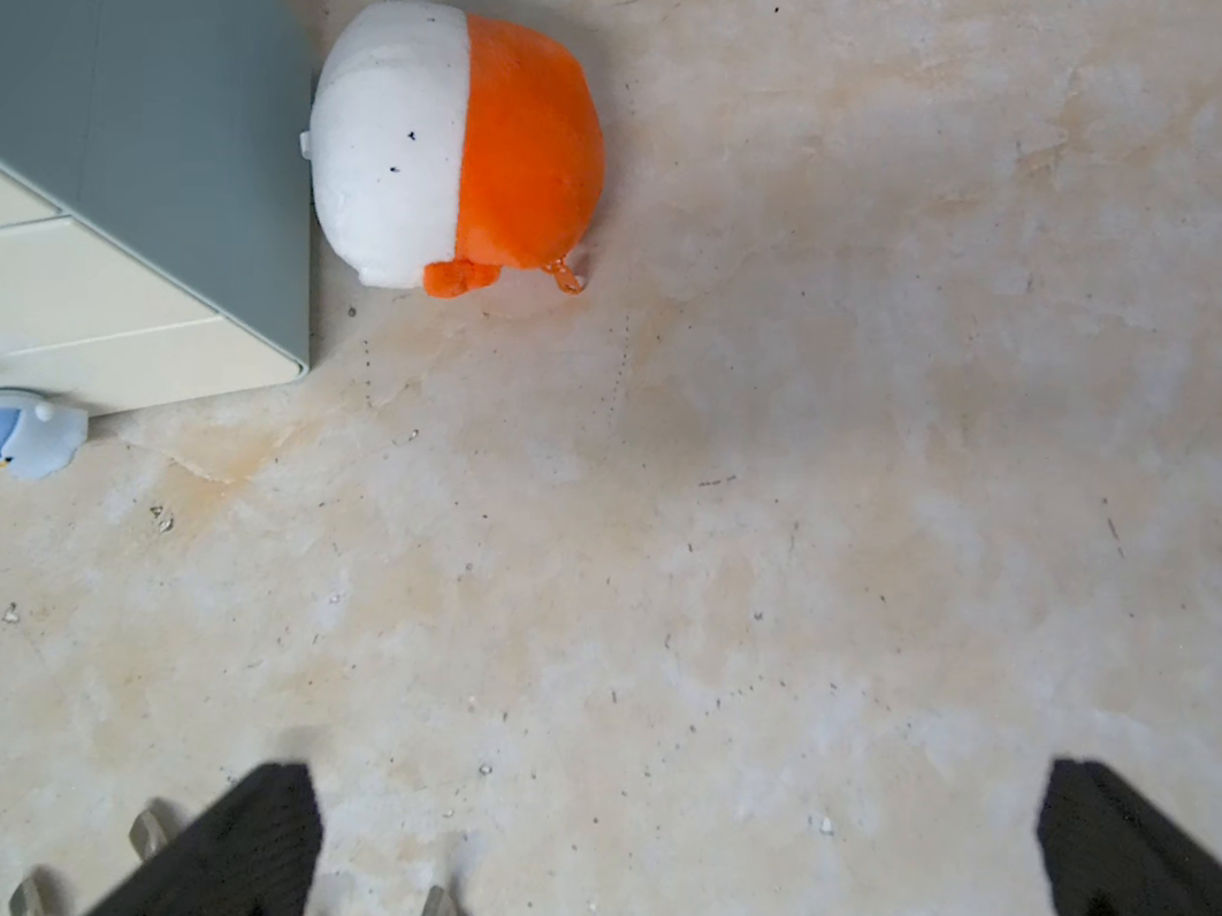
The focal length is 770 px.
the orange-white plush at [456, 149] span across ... 9.2 cm
